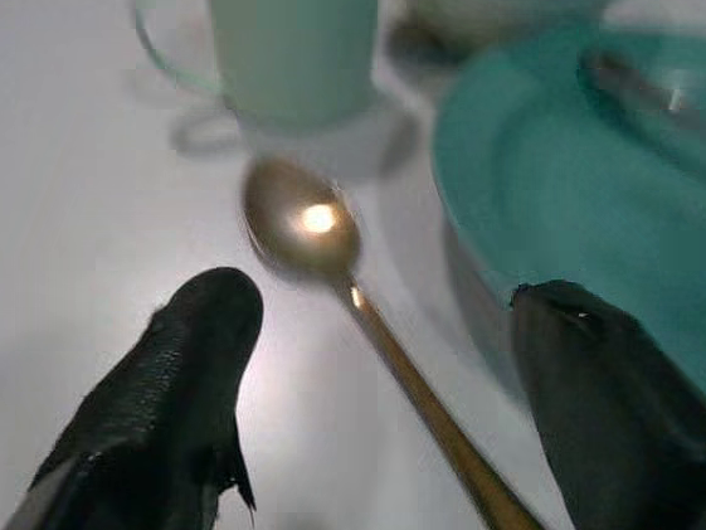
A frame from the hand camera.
Estimate the camera's range to the spot at pixel column 170, row 166. Use a full sentence. -> Looking through the camera, the spot at pixel column 170, row 166 is about 22.6 centimeters away.
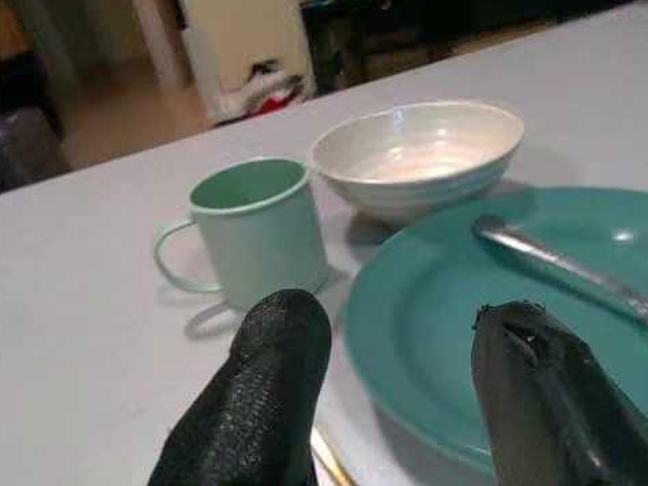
Estimate the camera's range to the spot at pixel column 500, row 364. Use a full sentence. -> Looking through the camera, the spot at pixel column 500, row 364 is about 8.5 centimeters away.
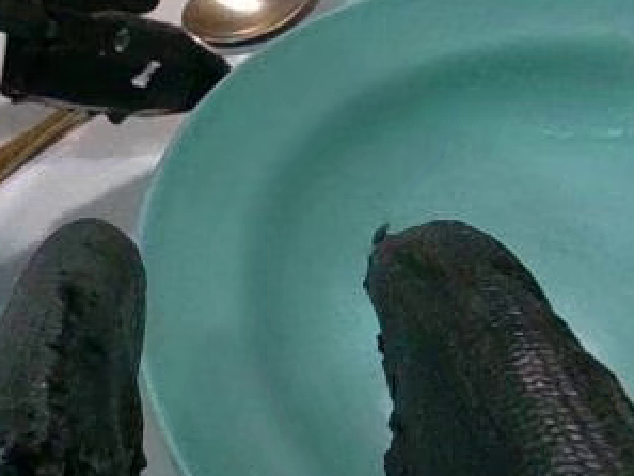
Estimate the camera's range to the spot at pixel column 199, row 182. Use a full sentence. -> Looking through the camera, the spot at pixel column 199, row 182 is about 21.1 centimeters away.
